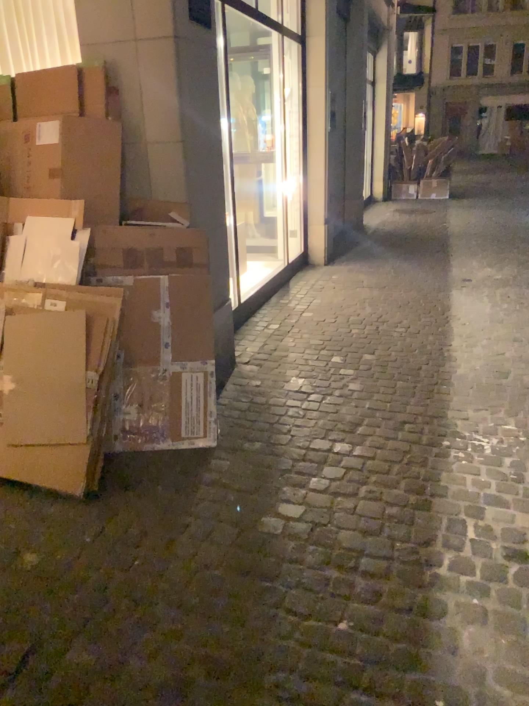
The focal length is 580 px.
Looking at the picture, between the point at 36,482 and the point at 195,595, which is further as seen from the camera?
the point at 36,482

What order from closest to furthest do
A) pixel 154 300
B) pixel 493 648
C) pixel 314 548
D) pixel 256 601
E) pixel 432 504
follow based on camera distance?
pixel 493 648
pixel 256 601
pixel 314 548
pixel 432 504
pixel 154 300

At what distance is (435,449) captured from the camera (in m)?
2.65

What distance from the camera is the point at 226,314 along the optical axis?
11.5 feet

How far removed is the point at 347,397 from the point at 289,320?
146 cm

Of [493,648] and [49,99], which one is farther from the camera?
[49,99]

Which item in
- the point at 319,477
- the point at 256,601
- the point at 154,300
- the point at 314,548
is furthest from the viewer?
the point at 154,300

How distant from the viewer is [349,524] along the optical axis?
2164 mm

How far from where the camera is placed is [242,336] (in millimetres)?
4219

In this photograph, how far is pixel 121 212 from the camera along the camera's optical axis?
2861 millimetres

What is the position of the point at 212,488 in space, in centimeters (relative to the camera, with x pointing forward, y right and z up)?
(240, -21, -59)

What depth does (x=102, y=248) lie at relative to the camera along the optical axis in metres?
2.73

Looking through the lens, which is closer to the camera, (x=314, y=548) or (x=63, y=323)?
(x=314, y=548)

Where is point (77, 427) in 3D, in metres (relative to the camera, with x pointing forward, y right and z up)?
(2.32, -0.74, -0.33)

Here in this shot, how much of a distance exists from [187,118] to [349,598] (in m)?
2.22

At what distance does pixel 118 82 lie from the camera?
9.07 feet

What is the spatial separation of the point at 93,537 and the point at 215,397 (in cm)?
118

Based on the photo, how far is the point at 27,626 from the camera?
1732 millimetres

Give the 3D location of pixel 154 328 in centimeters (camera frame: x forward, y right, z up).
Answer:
(270, -51, 8)

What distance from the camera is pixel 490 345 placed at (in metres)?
3.94

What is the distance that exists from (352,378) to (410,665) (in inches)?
78.0

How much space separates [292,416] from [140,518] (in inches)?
40.8

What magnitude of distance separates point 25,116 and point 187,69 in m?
0.85
